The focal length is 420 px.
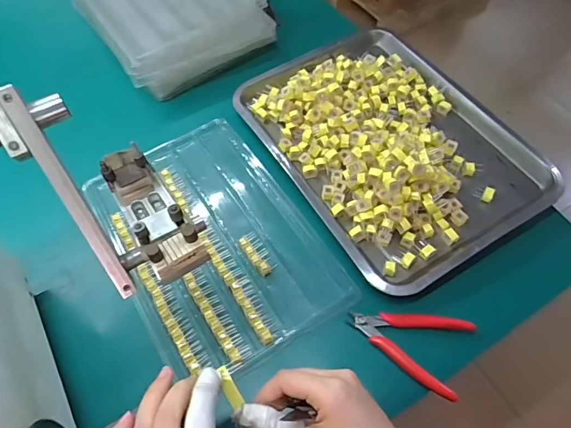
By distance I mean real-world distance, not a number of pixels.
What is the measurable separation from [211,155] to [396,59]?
300 mm

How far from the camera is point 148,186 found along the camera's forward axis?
36.4 cm

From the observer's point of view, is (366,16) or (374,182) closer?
(374,182)

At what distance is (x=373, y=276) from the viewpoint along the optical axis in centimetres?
45.8

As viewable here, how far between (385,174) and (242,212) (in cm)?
18.0

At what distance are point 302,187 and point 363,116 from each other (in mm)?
135

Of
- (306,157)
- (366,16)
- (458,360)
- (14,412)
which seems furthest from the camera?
(366,16)

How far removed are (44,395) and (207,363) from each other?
0.464 ft

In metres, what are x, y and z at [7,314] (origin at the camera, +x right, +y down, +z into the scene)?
(-0.243, 0.088, 0.376)

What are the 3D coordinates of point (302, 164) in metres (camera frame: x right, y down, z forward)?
(0.022, -0.064, 0.551)

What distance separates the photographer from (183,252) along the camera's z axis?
30.6 centimetres

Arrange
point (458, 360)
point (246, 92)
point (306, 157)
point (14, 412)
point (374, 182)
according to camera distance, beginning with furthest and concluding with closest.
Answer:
point (246, 92) > point (306, 157) > point (374, 182) > point (458, 360) > point (14, 412)

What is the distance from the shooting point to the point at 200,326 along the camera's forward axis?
455 mm

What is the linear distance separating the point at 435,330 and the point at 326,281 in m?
0.126

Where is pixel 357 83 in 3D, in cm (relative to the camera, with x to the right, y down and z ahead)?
(10.1, -18.2, 59.2)

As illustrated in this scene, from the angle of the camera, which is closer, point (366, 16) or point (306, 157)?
point (306, 157)

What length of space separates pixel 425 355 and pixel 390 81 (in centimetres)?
37.2

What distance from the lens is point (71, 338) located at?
1.527 ft

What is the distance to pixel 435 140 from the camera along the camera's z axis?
53.7 cm

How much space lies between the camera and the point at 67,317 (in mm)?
486

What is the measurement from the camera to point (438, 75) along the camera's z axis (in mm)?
607

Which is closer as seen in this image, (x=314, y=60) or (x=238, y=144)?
(x=238, y=144)

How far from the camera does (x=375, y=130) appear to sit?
0.537 m
